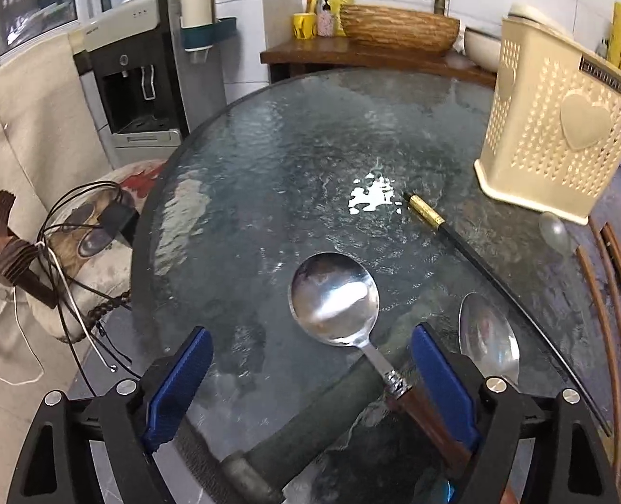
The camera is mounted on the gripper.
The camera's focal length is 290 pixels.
A string stretched from pixel (467, 95) to pixel (215, 196) would measure 0.49m.
Looking at pixel (326, 102) and pixel (524, 136), the one further back is pixel (326, 102).
The depth of pixel (427, 63) is 0.61m.
The distance from the camera to pixel (338, 43) is 0.74m.
Pixel (171, 229) and pixel (524, 136) are 0.28m apart.
